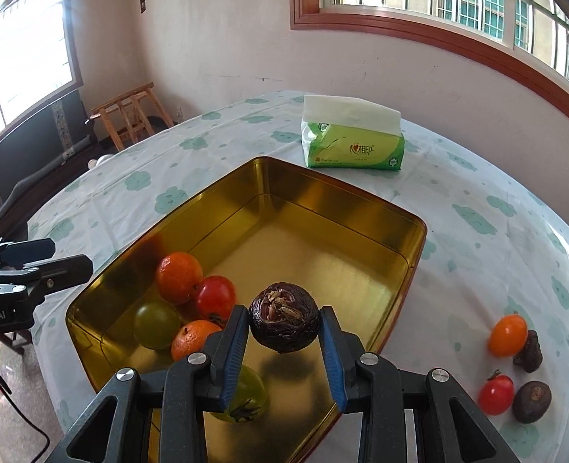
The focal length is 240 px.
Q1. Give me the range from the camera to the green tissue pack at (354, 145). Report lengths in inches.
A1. The depth is 11.2 inches.

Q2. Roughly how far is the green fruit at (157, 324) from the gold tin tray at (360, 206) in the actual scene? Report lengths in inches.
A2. They're about 7.3 inches apart.

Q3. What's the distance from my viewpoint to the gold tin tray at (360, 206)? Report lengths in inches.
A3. Its depth is about 8.1 inches.

